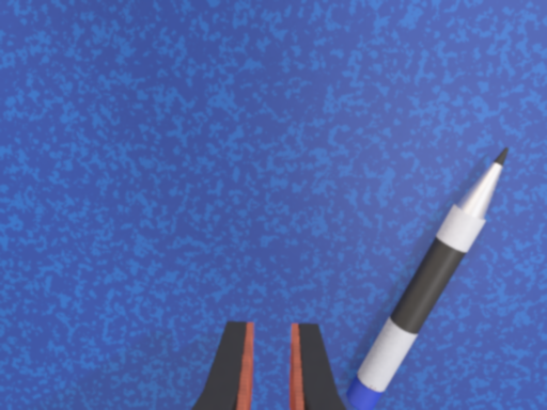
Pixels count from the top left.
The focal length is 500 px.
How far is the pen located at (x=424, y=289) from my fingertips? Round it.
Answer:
Approx. 5 centimeters
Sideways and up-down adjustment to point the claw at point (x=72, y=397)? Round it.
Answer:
Left: 7 centimeters; down: 4 centimeters
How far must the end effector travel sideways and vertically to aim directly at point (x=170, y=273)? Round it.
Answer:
Left: 3 centimeters; up: 1 centimeter
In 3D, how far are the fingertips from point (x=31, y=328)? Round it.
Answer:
Approx. 9 centimeters
